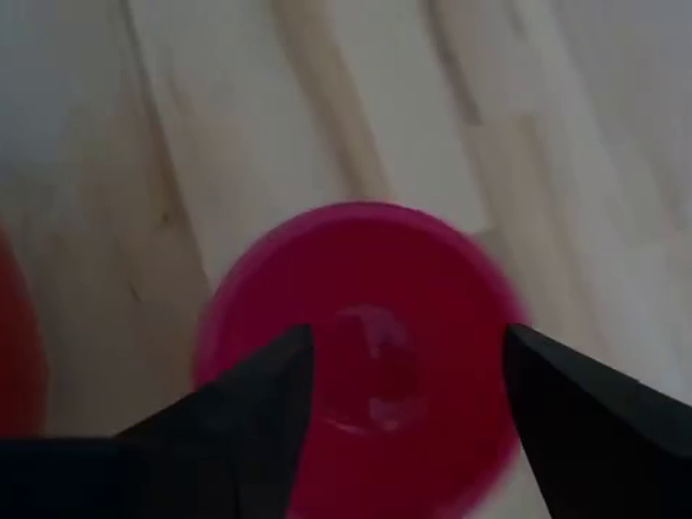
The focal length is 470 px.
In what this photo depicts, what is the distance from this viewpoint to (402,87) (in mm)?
228

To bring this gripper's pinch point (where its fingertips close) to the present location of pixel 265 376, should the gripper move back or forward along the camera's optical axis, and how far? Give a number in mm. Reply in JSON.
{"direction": "back", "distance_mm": 31}

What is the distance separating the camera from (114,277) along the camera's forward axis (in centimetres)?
21.0

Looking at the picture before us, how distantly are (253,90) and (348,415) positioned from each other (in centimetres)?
15.5

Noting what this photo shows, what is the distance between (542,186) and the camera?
0.734ft

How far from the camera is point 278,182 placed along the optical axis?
0.718 feet

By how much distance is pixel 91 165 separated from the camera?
216 mm

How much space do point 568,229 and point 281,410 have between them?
0.19 meters

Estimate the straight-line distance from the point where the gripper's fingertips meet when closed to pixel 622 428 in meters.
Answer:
0.05

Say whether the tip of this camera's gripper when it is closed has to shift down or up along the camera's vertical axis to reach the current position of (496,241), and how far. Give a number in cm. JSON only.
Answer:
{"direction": "up", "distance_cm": 2.8}

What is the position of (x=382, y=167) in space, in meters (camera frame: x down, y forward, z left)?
(-0.043, 0.222, -0.018)

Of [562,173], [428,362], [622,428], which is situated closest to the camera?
[622,428]

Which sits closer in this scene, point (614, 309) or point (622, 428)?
point (622, 428)

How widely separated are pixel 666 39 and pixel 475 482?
24.0cm

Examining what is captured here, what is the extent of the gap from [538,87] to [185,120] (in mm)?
173

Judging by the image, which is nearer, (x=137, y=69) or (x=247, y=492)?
(x=247, y=492)

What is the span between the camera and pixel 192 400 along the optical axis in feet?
0.23

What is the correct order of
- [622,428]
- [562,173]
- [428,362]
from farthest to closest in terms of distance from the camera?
1. [562,173]
2. [428,362]
3. [622,428]

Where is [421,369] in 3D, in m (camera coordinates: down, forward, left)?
(0.046, 0.195, -0.032)

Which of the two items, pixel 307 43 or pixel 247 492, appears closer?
pixel 247 492

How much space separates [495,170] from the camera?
22.4cm

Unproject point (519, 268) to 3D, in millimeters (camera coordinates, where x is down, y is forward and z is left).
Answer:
(4, 218, -82)

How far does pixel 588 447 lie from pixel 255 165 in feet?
0.60

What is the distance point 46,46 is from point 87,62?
0.02 metres

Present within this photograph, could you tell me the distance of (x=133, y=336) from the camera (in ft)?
0.68

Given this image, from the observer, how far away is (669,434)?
0.189 feet

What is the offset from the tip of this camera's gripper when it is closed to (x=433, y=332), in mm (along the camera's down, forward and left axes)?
(11, 85, -22)
